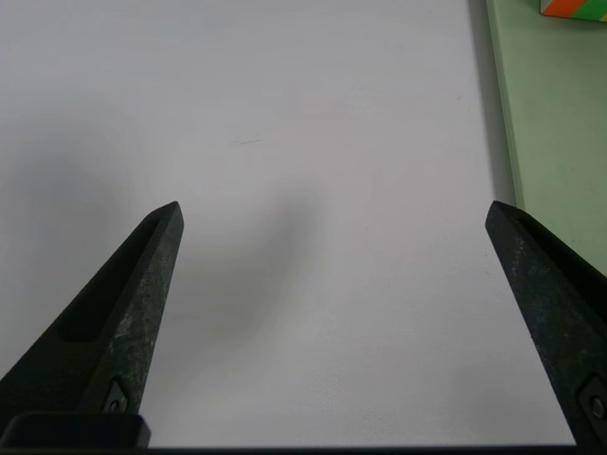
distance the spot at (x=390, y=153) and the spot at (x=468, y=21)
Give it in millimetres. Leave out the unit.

104

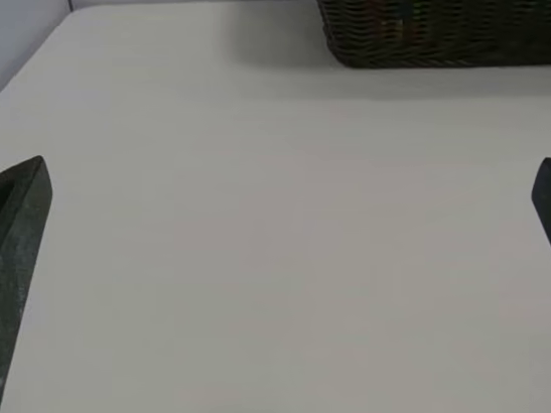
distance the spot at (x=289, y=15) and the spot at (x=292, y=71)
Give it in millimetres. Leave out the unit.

107

